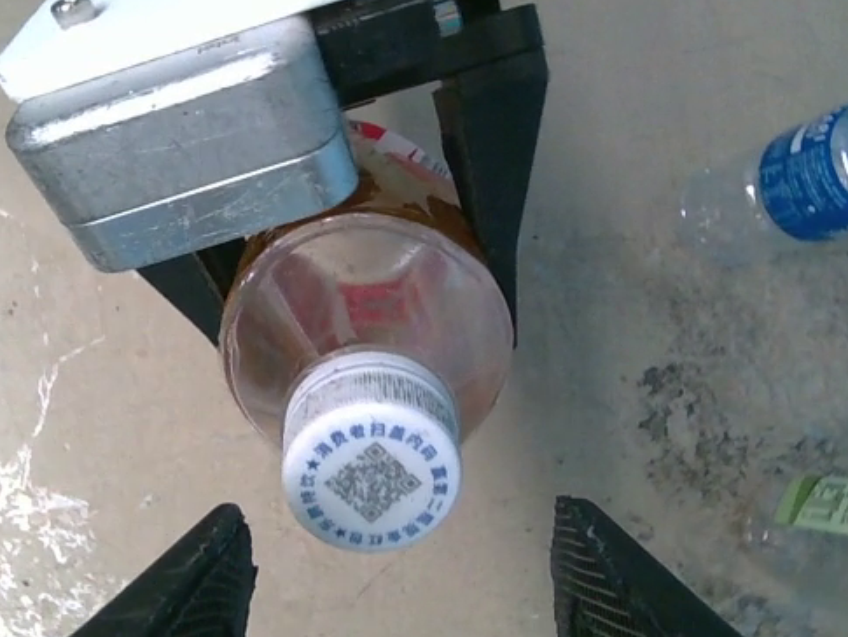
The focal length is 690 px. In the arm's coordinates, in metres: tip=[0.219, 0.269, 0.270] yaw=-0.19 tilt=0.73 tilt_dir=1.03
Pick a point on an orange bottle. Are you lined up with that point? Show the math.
Orange bottle: pixel (357, 307)
Spot straight below the gripper: (372, 521)
Error right in the picture ≈ 0.002 m
Error up in the picture ≈ 0.040 m
Picture right, in the arm's axes = (cos(yaw), sin(yaw)) = (cos(-0.19), sin(-0.19)) = (0.982, -0.189)
Picture up, in the arm's axes = (-sin(yaw), cos(yaw)) = (0.189, 0.982)
Move = error right · picture right + error up · picture up = 0.002 · (0.982, -0.189) + 0.040 · (0.189, 0.982) = (0.010, 0.039) m
Target = tip + move = (0.219, 0.269) + (0.010, 0.039) = (0.229, 0.308) m
Distance to move = √(0.010² + 0.039²) = 0.040 m
Lined up (within 0.02 m)? 0.040 ≥ 0.02, so no
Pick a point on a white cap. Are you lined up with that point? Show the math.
White cap: pixel (371, 476)
Spot straight below the gripper: (372, 521)
Error right in the picture ≈ -0.001 m
Error up in the picture ≈ 0.008 m
Picture right, in the arm's axes = (cos(yaw), sin(yaw)) = (cos(-0.19), sin(-0.19)) = (0.982, -0.189)
Picture up, in the arm's axes = (-sin(yaw), cos(yaw)) = (0.189, 0.982)
Move = error right · picture right + error up · picture up = -0.001 · (0.982, -0.189) + 0.008 · (0.189, 0.982) = (0.001, 0.008) m
Target = tip + move = (0.219, 0.269) + (0.001, 0.008) = (0.220, 0.277) m
Distance to move = √(0.001² + 0.008²) = 0.008 m
Lined up (within 0.02 m)? 0.008 < 0.02, so yes
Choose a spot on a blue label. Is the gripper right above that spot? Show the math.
Blue label: pixel (819, 170)
Spot straight below the gripper: (372, 521)
Error right in the picture ≈ 0.260 m
Error up in the picture ≈ 0.140 m
Picture right, in the arm's axes = (cos(yaw), sin(yaw)) = (cos(-0.19), sin(-0.19)) = (0.982, -0.189)
Picture up, in the arm's axes = (-sin(yaw), cos(yaw)) = (0.189, 0.982)
Move = error right · picture right + error up · picture up = 0.260 · (0.982, -0.189) + 0.140 · (0.189, 0.982) = (0.282, 0.088) m
Target = tip + move = (0.219, 0.269) + (0.282, 0.088) = (0.501, 0.357) m
Distance to move = √(0.282² + 0.088²) = 0.295 m
Lined up (within 0.02 m)? 0.295 ≥ 0.02, so no
